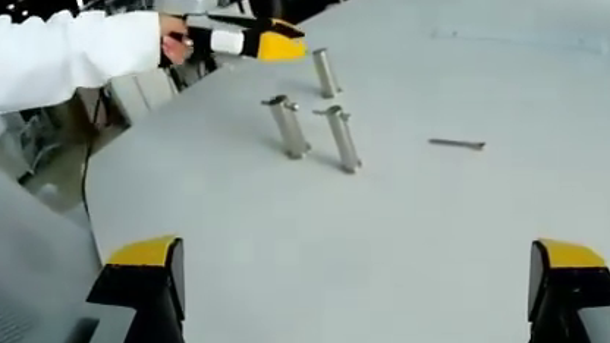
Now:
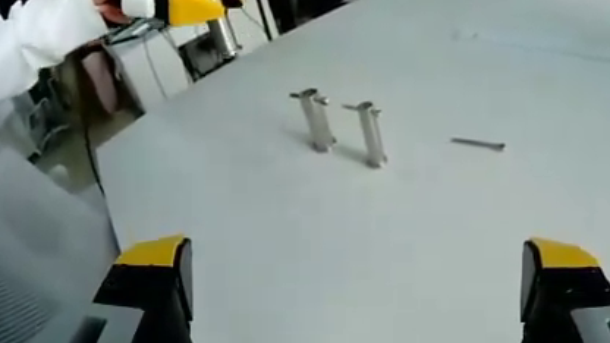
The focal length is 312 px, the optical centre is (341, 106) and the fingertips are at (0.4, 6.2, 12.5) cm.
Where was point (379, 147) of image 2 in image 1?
[352, 151]
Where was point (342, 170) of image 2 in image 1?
[317, 176]
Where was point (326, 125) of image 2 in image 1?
[299, 131]
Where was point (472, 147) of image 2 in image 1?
[451, 148]
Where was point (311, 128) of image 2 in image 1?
[284, 135]
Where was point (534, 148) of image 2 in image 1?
[515, 145]
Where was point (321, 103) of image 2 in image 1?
[292, 109]
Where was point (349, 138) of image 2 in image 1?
[322, 144]
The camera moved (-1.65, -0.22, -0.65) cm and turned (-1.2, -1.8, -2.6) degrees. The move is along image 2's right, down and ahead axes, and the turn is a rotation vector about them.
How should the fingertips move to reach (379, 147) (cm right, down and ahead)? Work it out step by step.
Same point in image 1: (352, 151)
Lens distortion: small
With the camera's turn undone = (352, 151) rotated by (1.2, 1.8, 2.6) degrees = (360, 145)
Disparity in x = 360 − 379 = -19 px
Pixels from centre = 360 − 341 = 19 px
Depth = (focal length × move right − pixels from centre × move ahead) / disparity = (312 × (-1.65) − 19 × (-0.65)) / (-19) = (-514.8 − (-12.35)) / (-19) = -502.45 / (-19) = 26.4 cm
Right of the camera = (x − centre x) × depth / focal length = (379 − 341) × 26.4 / 312 = 3.2 cm
Down from the camera = (y − centre y) × depth / focal length = (147 − 106) × 26.4 / 312 = 3.5 cm
Offset = (right, down, depth) − fingertips = (3.2, 3.5, 26.4) − (0.4, 6.2, 12.5) = (2.8, -2.7, 13.9) cm
Between the fingers? no
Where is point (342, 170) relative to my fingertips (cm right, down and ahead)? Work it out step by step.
Same point in image 1: (317, 176)
Lens distortion: small
With the camera's turn undone = (317, 176) rotated by (1.2, 1.8, 2.6) degrees = (324, 168)
Disparity in x = 324 − 342 = -18 px
Pixels from centre = 324 − 341 = -17 px
Depth = (focal length × move right − pixels from centre × move ahead) / disparity = (312 × (-1.65) − (-17) × (-0.65)) / (-18) = (-514.8 − 11.05) / (-18) = -525.85 / (-18) = 29.2 cm
Right of the camera = (x − centre x) × depth / focal length = (342 − 341) × 29.2 / 312 = 0.1 cm
Down from the camera = (y − centre y) × depth / focal length = (170 − 106) × 29.2 / 312 = 6.0 cm
Offset = (right, down, depth) − fingertips = (0.1, 6.0, 29.2) − (0.4, 6.2, 12.5) = (-0.3, -0.2, 16.7) cm
Between the fingers? no
